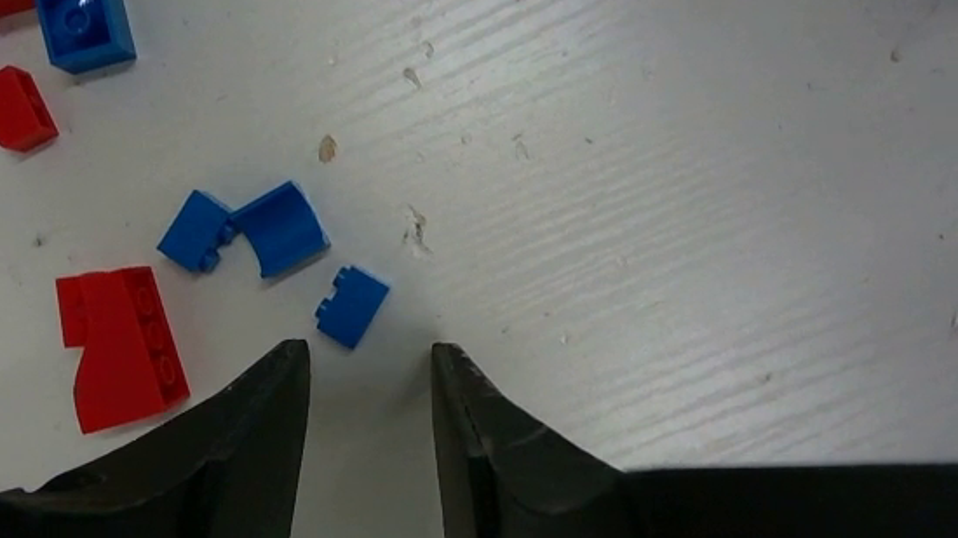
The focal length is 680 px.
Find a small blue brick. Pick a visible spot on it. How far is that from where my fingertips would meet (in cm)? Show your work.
Where the fingertips would meet: at (378, 357), depth ≈ 14.9 cm
Small blue brick: at (350, 307), depth ≈ 14.9 cm
Ahead = object depth - fingertip depth = 14.9 - 14.9 = 0.0 cm
Right of the fingertips ≈ -0.6 cm
Down from the fingertips ≈ -1.1 cm
Distance = sqrt(ahead^2 + right^2 + down^2) = sqrt(0.0^2 + (-0.6)^2 + (-1.1)^2) = 1.3 cm
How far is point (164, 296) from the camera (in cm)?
15.5
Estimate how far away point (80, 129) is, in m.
0.154
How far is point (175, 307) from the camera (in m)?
0.156
